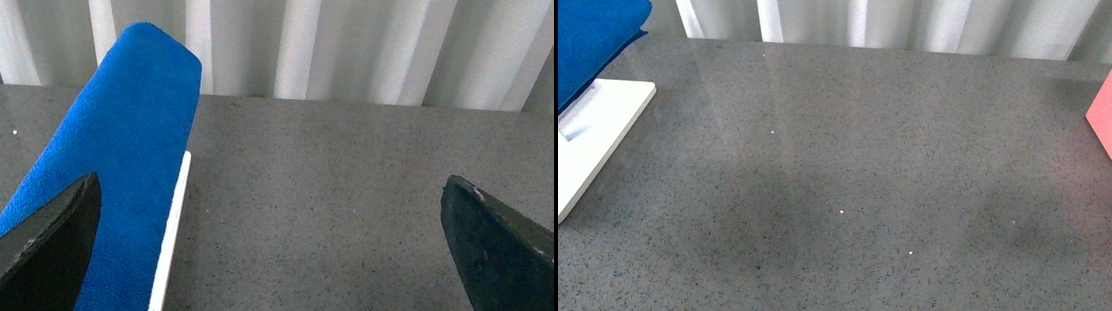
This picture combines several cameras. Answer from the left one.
the towel near (119, 161) side relative to gripper (left/right)	Left
gripper approach distance the towel near (119, 161)	17.0 cm
